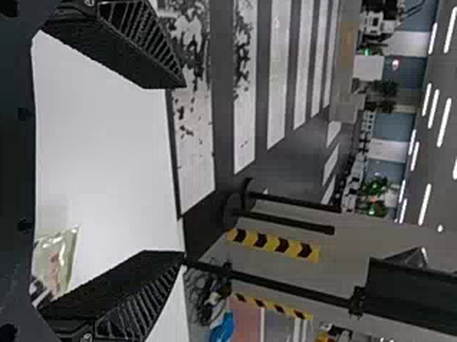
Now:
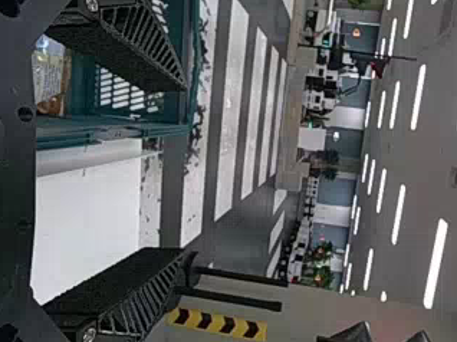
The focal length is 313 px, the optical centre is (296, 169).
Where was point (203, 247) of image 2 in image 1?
[257, 174]
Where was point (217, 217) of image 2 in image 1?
[270, 146]
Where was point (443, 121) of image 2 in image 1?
out of view
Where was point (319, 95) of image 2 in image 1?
[378, 17]
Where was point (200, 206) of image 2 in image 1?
[252, 133]
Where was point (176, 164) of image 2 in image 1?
[224, 87]
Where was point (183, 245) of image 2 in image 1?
[237, 170]
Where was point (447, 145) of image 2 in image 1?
out of view
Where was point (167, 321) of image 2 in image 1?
[226, 239]
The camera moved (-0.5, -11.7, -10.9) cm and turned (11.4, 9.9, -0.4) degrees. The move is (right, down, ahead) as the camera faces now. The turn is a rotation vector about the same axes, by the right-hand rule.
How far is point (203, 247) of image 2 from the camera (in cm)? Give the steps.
In image 1: (257, 174)
Lens distortion: small
Corrected for the turn = (257, 174) rotated by (-11.4, -9.9, 0.4) degrees = (198, 238)
Parallax in y = 238 − 247 = -9 px, too small to triangulate
Depth by eye ≈ 305.2 cm
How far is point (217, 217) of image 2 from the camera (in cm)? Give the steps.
In image 1: (270, 146)
Lens distortion: small
Corrected for the turn = (270, 146) rotated by (-11.4, -9.9, 0.4) degrees = (214, 209)
Parallax in y = 209 − 217 = -8 px, too small to triangulate
Depth by eye ≈ 334.9 cm
